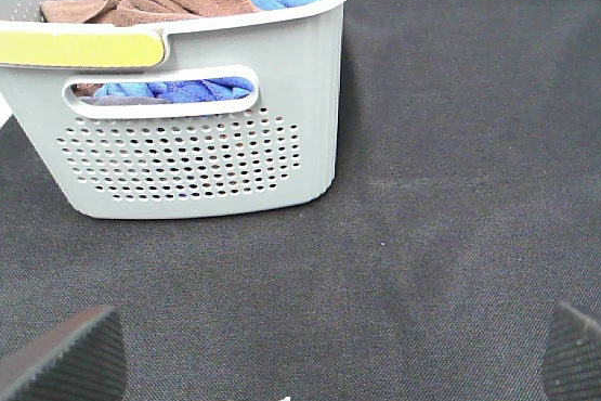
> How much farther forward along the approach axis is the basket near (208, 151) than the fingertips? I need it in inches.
11.1 in
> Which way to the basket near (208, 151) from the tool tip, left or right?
left
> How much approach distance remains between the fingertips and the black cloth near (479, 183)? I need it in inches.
13.7 in
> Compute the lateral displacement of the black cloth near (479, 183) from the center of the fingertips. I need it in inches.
right 5.2 in
